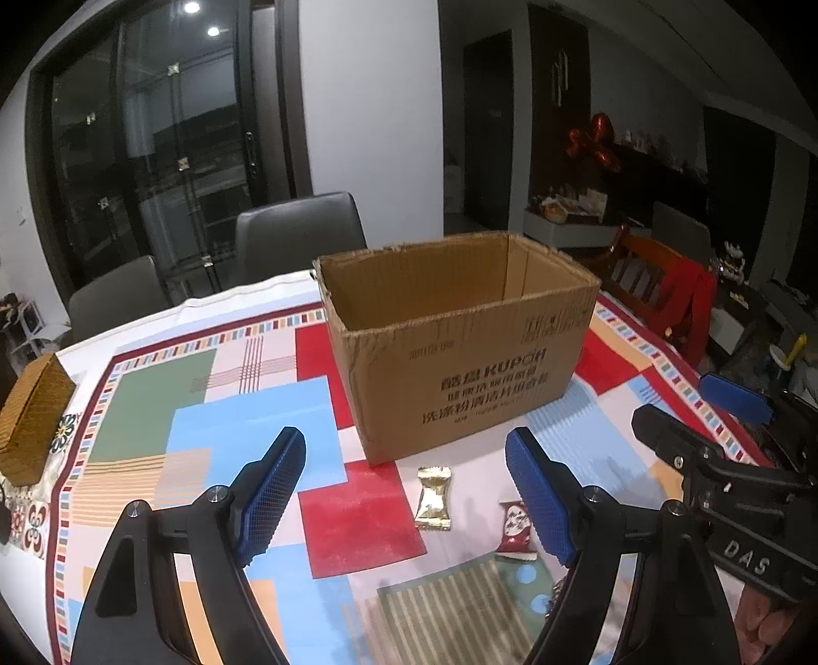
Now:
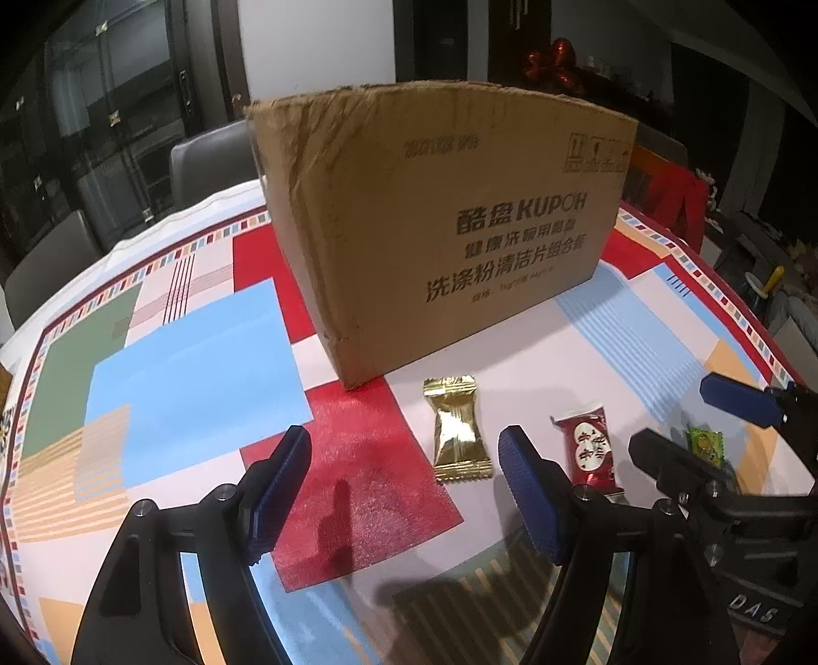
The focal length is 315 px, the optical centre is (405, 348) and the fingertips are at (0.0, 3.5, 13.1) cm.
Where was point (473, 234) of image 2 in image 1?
[452, 388]
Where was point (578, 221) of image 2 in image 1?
[539, 367]
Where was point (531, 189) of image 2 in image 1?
[495, 358]
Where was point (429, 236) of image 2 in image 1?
[423, 393]
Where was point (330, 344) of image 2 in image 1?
[363, 440]
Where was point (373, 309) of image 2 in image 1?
[390, 428]
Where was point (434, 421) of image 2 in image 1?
[420, 492]
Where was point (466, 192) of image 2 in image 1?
[446, 369]
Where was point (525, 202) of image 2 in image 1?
[490, 367]
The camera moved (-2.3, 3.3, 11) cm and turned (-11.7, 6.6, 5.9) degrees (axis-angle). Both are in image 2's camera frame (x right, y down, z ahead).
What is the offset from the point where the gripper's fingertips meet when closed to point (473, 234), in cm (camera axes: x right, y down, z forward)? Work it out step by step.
In image 1: (452, 388)
Lens distortion: too large to triangulate
Depth ≈ 13.8 cm
Right of the camera ≈ 3.2 cm
Down from the camera ≈ -5.3 cm
From the fingertips = (right, down, depth) - fingertips = (3.2, -5.3, 13.8) - (0.0, 3.5, 13.1) = (3.2, -8.8, 0.7) cm
Would the fingertips close on that exact spot? no
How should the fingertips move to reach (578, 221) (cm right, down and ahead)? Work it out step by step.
In image 1: (539, 367)
Lens distortion: too large to triangulate
Depth ≈ 17.0 cm
Right of the camera ≈ 11.2 cm
Down from the camera ≈ -8.2 cm
From the fingertips = (right, down, depth) - fingertips = (11.2, -8.2, 17.0) - (0.0, 3.5, 13.1) = (11.2, -11.7, 3.9) cm
Would the fingertips close on that exact spot? no
